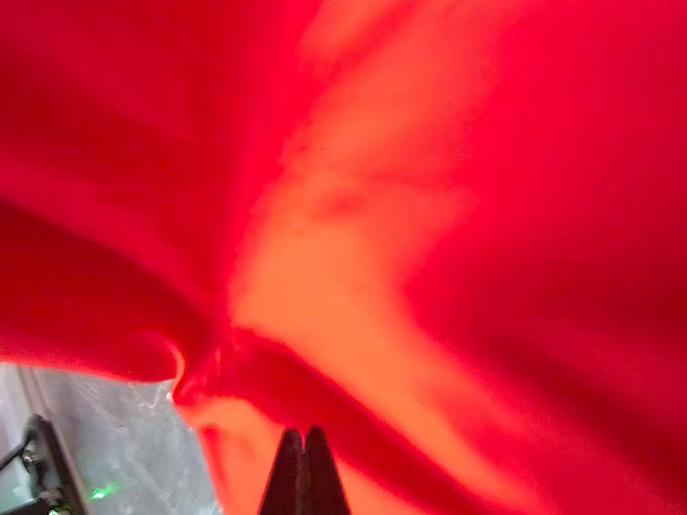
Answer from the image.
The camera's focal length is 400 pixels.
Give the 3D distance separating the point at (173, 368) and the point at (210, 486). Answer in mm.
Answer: They're about 90 mm apart.
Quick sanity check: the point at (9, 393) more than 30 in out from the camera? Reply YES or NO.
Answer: NO
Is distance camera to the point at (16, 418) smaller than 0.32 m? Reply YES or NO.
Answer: NO
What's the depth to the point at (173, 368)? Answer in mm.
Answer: Depth: 176 mm.
